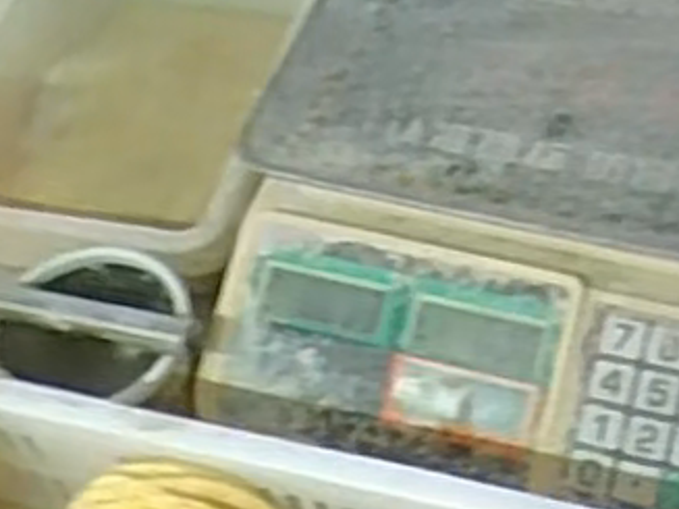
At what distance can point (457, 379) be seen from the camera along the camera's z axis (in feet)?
2.184

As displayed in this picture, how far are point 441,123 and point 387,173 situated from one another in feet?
0.151

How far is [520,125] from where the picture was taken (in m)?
0.710

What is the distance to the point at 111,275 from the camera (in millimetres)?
791

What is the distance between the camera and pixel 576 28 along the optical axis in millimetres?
754

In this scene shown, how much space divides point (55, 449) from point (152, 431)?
0.058 m

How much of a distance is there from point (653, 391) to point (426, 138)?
7.35 inches

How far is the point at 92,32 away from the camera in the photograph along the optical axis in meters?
0.974

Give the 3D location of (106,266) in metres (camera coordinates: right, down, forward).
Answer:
(-0.131, 0.008, 0.788)

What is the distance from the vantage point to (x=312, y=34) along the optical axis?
782 millimetres

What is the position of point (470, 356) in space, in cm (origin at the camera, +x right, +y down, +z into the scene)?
(6.7, 5.2, 67.3)

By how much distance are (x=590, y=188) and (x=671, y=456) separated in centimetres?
14.5

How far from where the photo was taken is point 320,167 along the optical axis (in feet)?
2.339

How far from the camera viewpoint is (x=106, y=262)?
765 mm

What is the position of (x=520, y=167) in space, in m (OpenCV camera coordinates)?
(0.095, -0.046, 0.689)

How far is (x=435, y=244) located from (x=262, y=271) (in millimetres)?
94

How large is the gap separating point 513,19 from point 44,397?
33.7 cm

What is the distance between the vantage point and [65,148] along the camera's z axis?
88.9 centimetres
